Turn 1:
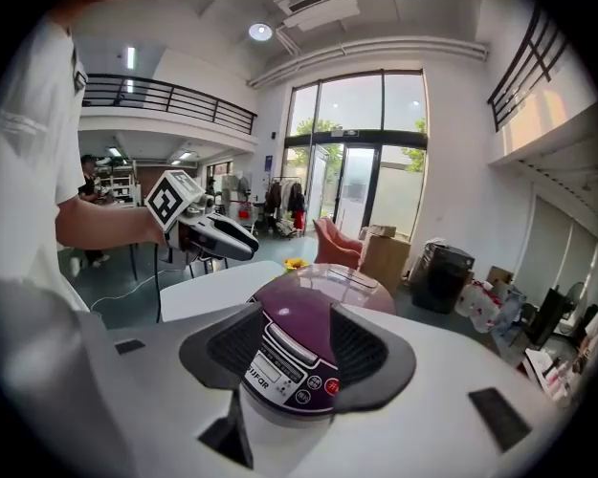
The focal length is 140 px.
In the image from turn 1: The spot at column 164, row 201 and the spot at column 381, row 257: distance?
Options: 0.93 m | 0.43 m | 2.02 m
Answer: 2.02 m
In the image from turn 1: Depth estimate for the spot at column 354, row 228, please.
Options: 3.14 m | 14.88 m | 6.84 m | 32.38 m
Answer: 3.14 m
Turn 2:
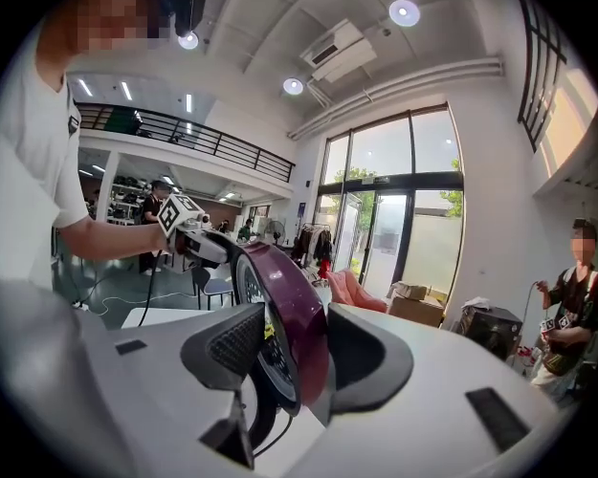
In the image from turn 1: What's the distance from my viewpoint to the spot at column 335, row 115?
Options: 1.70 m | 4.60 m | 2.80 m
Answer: 2.80 m
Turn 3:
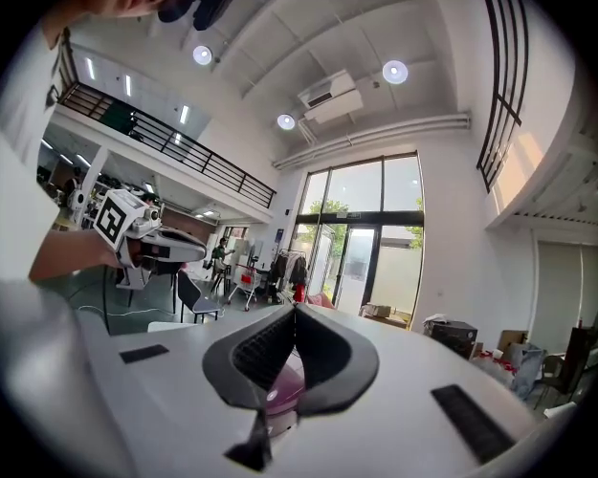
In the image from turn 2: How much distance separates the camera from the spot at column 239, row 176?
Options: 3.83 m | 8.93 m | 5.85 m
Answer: 3.83 m
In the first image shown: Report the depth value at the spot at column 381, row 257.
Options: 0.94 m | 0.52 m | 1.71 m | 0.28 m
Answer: 1.71 m
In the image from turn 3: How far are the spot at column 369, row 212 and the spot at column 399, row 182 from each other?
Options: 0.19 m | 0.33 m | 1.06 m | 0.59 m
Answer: 1.06 m
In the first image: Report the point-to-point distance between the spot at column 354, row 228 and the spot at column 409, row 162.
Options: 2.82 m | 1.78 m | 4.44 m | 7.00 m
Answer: 1.78 m
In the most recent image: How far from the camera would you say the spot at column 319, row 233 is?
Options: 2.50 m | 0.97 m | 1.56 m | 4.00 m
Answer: 4.00 m
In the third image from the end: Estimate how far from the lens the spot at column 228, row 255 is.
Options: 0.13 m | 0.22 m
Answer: 0.22 m
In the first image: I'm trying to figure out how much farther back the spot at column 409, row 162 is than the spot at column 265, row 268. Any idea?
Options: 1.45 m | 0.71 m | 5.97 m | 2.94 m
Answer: 1.45 m
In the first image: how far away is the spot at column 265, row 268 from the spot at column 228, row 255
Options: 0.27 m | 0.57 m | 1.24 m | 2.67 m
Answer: 0.57 m
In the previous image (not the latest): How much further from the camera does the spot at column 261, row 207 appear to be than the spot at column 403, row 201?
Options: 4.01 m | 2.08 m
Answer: 4.01 m
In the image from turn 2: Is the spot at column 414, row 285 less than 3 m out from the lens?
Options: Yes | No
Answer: Yes
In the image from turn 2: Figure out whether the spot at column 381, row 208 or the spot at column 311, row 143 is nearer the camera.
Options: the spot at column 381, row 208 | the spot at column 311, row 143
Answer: the spot at column 381, row 208
